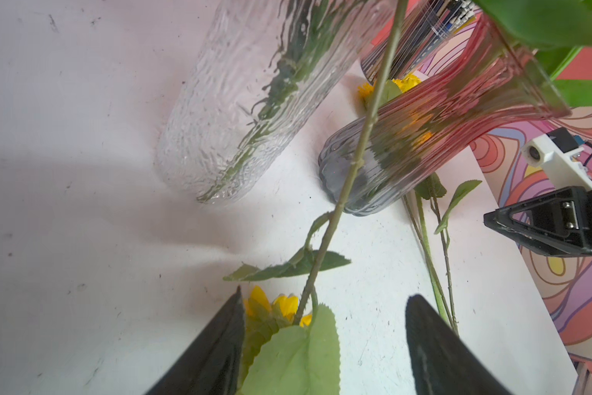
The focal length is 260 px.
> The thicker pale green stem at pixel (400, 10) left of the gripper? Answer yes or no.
no
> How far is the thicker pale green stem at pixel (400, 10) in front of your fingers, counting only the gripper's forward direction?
54mm
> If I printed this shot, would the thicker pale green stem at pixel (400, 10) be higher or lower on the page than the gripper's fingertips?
higher
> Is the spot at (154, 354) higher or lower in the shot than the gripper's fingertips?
lower
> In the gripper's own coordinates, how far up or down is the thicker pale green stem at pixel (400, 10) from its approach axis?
up: 92mm
